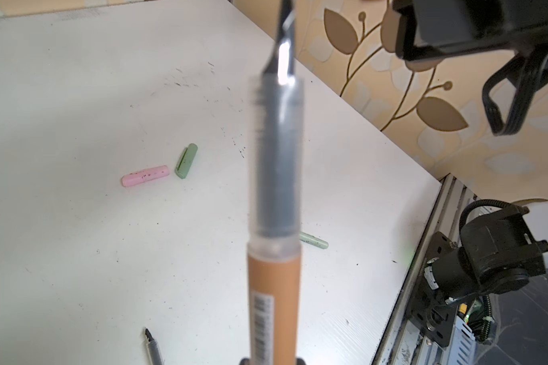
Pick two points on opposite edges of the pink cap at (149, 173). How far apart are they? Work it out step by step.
True span ≈ 5.9 cm
Edge pixels: (121, 182), (168, 169)
Span in the image = √((168 − 121)² + (182 − 169)²) = 49 px
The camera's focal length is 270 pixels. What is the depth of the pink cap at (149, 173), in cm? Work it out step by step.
Distance = focal length × true span ÷ span in the image = 270 × 5.9 ÷ 49 = 32.5 cm
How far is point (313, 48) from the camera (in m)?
0.681
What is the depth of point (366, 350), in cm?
34.4
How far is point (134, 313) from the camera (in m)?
0.275
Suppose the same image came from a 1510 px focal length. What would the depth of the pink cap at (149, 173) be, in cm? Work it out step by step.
Distance = focal length × true span ÷ span in the image = 1510 × 5.9 ÷ 49 = 181.8 cm
